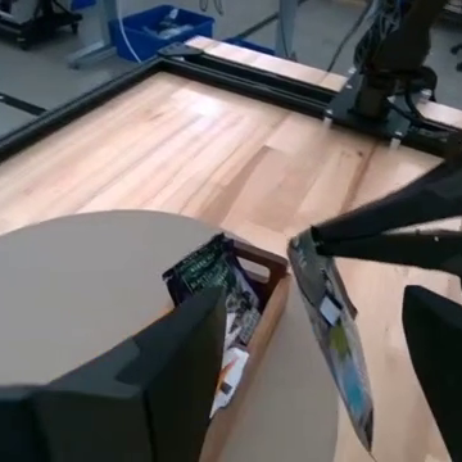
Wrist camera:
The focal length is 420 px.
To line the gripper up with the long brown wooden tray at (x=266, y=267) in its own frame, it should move 2 centimeters left and 9 centimeters down.
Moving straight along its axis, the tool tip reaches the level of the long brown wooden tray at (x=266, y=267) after 22 centimeters.
